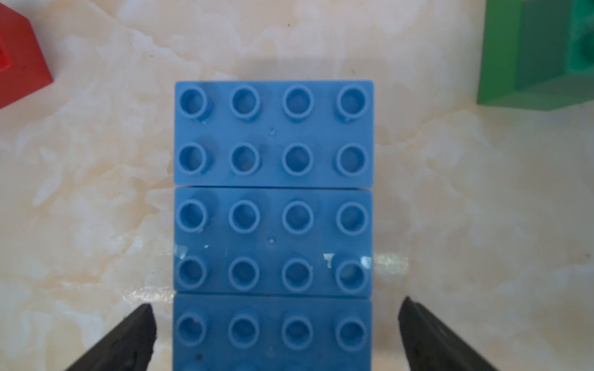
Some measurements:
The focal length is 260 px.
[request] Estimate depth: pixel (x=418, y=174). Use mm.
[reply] ~121 millimetres
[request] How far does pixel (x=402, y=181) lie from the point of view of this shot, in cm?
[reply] ~12 centimetres
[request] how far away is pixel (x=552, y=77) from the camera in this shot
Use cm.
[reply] ~9 centimetres
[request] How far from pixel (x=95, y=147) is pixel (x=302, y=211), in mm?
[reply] ~107 millimetres
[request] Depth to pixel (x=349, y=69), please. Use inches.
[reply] ~5 inches
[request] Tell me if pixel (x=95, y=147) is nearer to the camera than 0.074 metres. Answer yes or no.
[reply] no
